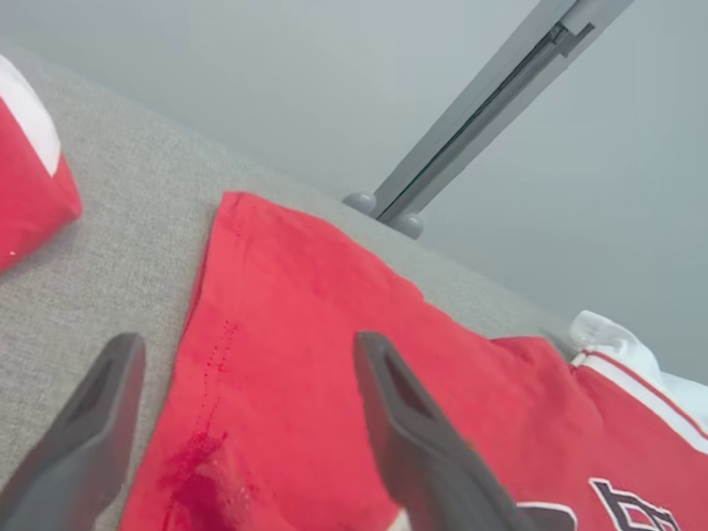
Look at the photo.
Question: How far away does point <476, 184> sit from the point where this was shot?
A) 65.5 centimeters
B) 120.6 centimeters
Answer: A

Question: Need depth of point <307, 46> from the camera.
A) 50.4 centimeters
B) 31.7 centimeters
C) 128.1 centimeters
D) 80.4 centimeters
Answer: A

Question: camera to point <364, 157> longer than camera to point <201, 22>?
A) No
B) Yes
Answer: B

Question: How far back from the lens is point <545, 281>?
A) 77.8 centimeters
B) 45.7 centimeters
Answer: A

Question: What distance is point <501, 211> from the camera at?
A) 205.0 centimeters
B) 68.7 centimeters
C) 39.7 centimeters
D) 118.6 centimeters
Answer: B

